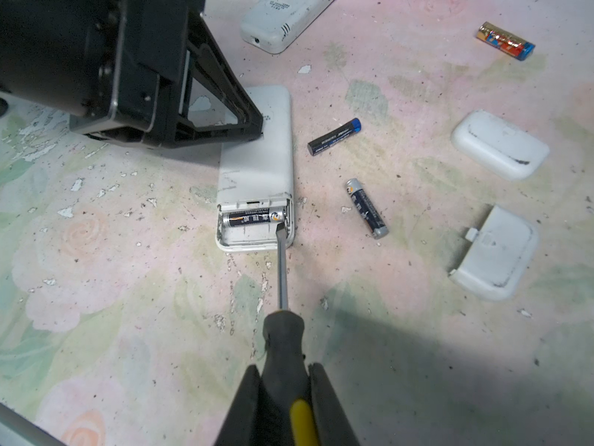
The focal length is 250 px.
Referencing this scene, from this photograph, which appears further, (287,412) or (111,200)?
(111,200)

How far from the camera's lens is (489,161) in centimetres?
18.0

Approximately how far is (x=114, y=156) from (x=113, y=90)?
0.556 feet

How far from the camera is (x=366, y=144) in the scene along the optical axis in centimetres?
20.0

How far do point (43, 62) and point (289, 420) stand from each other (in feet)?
0.453

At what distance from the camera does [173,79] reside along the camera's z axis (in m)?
0.095

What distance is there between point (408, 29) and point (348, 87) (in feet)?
0.277

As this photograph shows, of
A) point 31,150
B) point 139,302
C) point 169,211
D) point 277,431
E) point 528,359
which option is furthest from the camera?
point 31,150

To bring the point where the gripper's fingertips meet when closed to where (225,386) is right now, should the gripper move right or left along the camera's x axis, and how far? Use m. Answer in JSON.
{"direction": "left", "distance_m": 0.036}

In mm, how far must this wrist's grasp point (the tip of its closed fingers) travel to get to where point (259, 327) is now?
65

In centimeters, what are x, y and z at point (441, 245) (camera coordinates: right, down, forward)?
(9.1, 1.4, 16.6)

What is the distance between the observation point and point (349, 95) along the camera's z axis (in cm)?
22.1

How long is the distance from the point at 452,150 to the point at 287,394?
19.1 centimetres

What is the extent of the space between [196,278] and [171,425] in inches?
3.14

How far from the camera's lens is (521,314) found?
0.147 metres

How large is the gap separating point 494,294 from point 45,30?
22.7 cm

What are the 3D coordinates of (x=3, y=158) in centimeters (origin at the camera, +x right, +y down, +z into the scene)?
(-28.5, -5.9, 22.9)

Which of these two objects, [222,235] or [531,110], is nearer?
[222,235]

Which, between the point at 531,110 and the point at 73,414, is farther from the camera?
the point at 531,110

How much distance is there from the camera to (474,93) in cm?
21.1

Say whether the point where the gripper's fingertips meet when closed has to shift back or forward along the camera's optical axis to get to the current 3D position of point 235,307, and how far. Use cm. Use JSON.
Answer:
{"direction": "forward", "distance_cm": 6.8}

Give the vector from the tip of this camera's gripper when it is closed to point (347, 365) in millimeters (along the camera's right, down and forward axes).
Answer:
(35, 22, 51)

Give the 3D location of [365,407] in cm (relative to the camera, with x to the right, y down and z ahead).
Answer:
(3.6, 9.3, 13.4)

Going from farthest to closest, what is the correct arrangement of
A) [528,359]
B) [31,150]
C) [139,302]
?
[31,150] → [139,302] → [528,359]

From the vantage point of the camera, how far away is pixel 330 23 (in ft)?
0.853

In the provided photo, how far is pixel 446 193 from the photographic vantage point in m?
0.179

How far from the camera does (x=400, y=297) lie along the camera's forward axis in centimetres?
15.5
